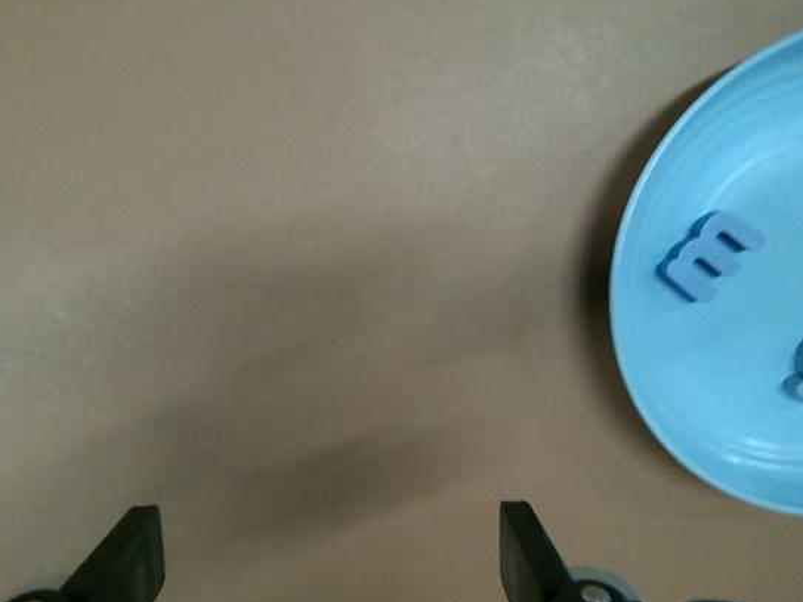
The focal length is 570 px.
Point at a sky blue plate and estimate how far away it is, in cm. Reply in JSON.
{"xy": [722, 389], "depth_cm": 24.8}
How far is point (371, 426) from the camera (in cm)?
26.2
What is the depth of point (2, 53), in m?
0.24
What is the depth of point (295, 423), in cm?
26.3
